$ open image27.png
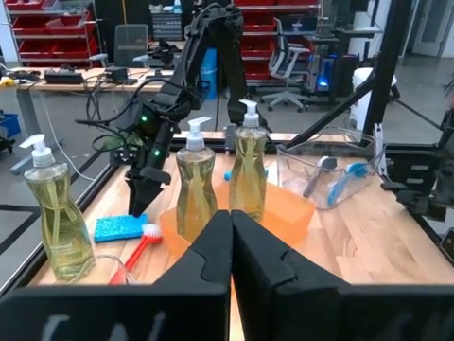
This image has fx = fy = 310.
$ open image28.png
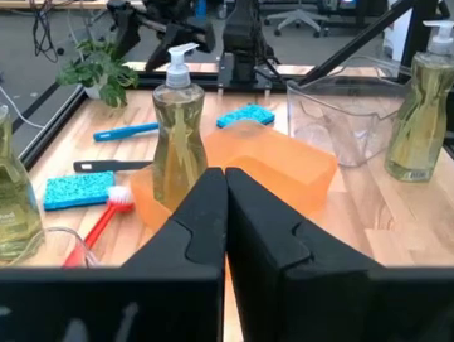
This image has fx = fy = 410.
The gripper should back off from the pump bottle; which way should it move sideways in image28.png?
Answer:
right
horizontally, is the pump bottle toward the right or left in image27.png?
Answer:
left
